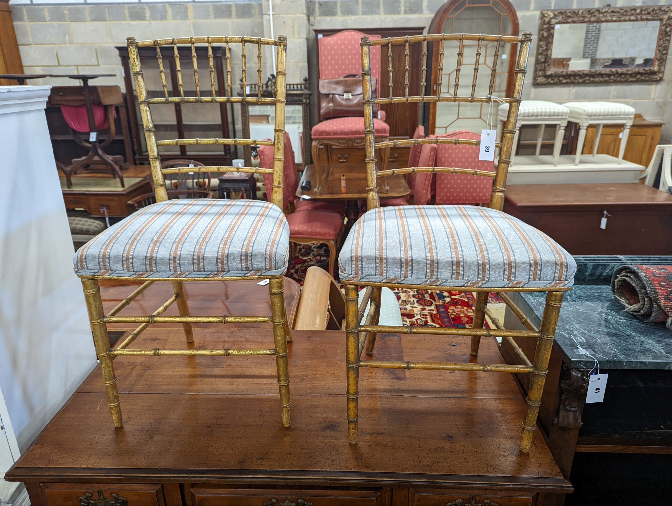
Give me the range from the camera to the gilt wood chair back near (443, 98).
A. 4.0 m
B. 2.3 m
C. 6.9 m
D. 1.3 m
Answer: D
Give me the range from the camera to point (16, 205).
A. 1.2 m
B. 0.7 m
Answer: A
Give me the range from the camera to the mirror glass near (605, 45).
A. 5.7 m
B. 3.9 m
Answer: B
Give me the range from the camera to the gilt faux bamboo chair near (449, 241).
A. 0.6 m
B. 0.3 m
C. 1.1 m
D. 0.2 m
Answer: C
Give me the range from the camera to the striped upholstered seat near (451, 250).
A. 2.1 m
B. 1.1 m
C. 4.2 m
D. 0.5 m
Answer: B
Give me the range from the camera to point (544, 24).
A. 6.6 m
B. 2.3 m
C. 3.9 m
Answer: C
